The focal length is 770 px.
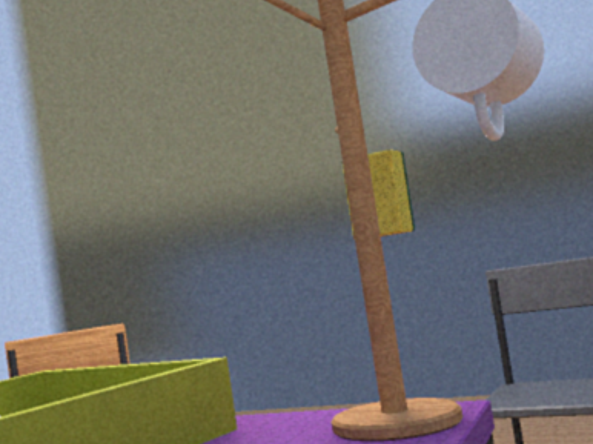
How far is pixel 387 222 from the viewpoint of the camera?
0.81m

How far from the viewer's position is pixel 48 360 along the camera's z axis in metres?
2.63

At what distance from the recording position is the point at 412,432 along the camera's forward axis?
25.46 inches

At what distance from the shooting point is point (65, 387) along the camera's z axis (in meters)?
0.91

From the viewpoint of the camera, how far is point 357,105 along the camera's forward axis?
0.71m

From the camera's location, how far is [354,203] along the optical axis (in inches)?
27.90

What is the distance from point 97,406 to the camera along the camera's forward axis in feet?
2.09

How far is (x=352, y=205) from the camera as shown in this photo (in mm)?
710

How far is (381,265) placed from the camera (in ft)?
2.31

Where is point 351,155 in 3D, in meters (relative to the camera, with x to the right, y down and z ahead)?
(0.049, -0.060, 0.709)
